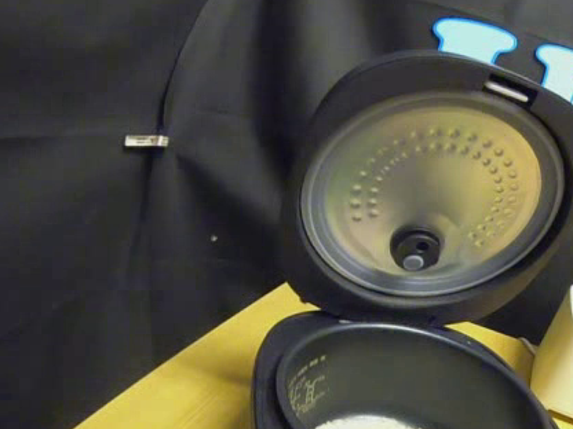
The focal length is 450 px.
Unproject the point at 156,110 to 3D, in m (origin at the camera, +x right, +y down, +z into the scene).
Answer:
(-0.297, -0.268, 0.921)

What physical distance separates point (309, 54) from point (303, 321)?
70.8cm

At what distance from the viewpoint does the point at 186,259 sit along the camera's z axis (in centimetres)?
97.8

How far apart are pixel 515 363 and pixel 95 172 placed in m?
0.878

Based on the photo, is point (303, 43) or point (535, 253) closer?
point (535, 253)

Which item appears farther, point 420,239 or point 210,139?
point 210,139

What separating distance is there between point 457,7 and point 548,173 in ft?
2.192

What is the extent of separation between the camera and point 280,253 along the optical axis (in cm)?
34.7

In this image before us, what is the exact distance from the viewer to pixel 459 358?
0.343 metres

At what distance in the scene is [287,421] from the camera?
229 mm

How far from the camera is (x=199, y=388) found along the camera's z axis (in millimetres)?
468

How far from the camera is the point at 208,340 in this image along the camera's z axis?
0.579 metres

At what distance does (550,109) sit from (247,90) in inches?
29.79

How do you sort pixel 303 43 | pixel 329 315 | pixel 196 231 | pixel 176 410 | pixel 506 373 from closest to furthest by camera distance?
pixel 506 373 < pixel 329 315 < pixel 176 410 < pixel 303 43 < pixel 196 231

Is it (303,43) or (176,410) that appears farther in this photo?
(303,43)

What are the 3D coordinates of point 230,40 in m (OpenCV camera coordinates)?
(-0.159, -0.454, 0.936)

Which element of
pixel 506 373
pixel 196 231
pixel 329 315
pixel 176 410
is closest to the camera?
pixel 506 373

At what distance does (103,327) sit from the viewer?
0.906m

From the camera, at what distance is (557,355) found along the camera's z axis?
1.601 feet

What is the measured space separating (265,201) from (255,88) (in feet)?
0.916

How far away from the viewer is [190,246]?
979 mm

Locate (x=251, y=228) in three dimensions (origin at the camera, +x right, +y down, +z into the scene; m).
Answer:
(-0.074, 0.032, 0.937)

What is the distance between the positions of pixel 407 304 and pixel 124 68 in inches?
30.09
